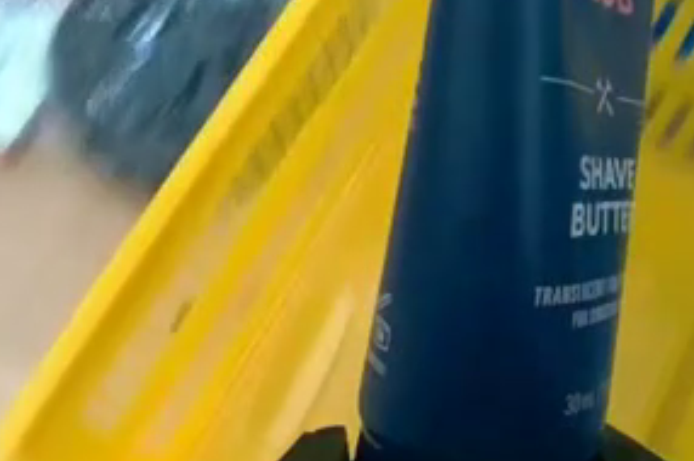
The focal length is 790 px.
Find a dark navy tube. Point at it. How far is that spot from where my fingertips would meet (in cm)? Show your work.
Where the fingertips would meet: at (462, 448), depth ≈ 11.0 cm
Dark navy tube: at (498, 289), depth ≈ 7.7 cm
Forward = object depth - fingertip depth = 7.7 - 11.0 = -3.3 cm
Right of the fingertips ≈ 0.0 cm
Down from the fingertips ≈ -2.1 cm
Total distance = sqrt(forward^2 + right^2 + down^2) = sqrt((-3.3)^2 + 0.0^2 + (-2.1)^2) = 3.9 cm
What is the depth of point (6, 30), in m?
0.197
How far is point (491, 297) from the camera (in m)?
0.077
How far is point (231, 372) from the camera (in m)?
0.177
